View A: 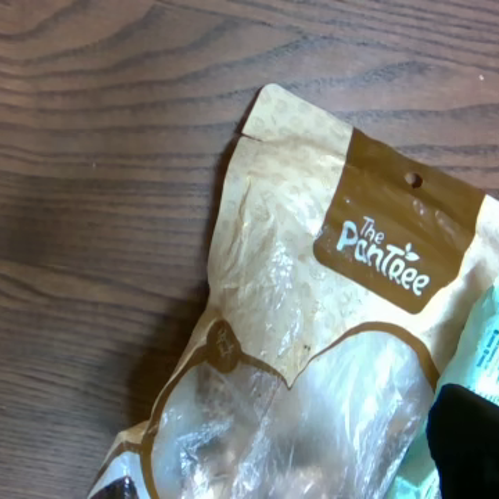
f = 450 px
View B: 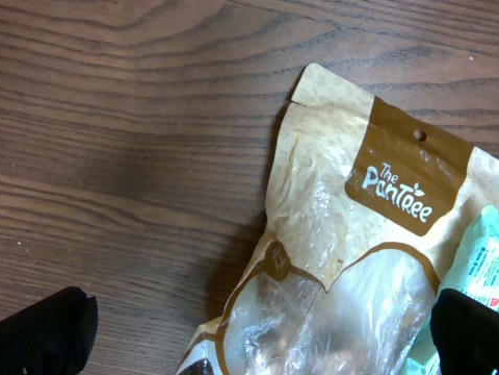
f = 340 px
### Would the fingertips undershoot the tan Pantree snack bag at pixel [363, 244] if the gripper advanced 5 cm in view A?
yes

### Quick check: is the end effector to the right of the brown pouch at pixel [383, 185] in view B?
no

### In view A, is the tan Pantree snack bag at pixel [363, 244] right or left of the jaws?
right

